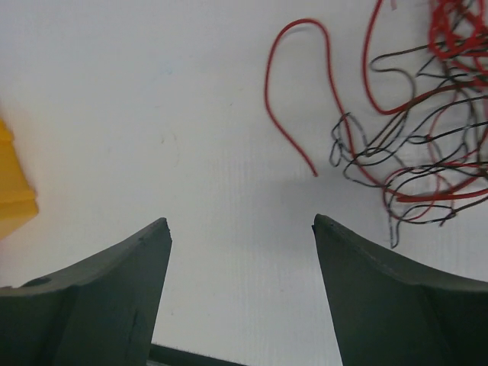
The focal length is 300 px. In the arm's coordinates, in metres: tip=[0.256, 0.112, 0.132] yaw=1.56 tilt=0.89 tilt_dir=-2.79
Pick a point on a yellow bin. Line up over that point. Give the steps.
Yellow bin: at (17, 197)
Where the gripper would land: (300, 194)
Gap right in the image ≈ -0.360 m
Gap up in the image ≈ -0.015 m
Image right, in the arm's axes = (cos(yaw), sin(yaw)) = (cos(1.56), sin(1.56)) = (0.011, 1.000)
Image up, in the arm's axes = (-sin(yaw), cos(yaw)) = (-1.000, 0.011)
Move = gap right · image right + gap up · image up = -0.360 · (0.011, 1.000) + (-0.015) · (-1.000, 0.011) = (0.011, -0.360) m
Target = tip + move = (0.256, 0.112) + (0.011, -0.360) = (0.267, -0.248) m
Length of the move = √(0.011² + (-0.360)²) = 0.360 m
Lined up already (within 0.02 m)? 0.360 ≥ 0.02, so no
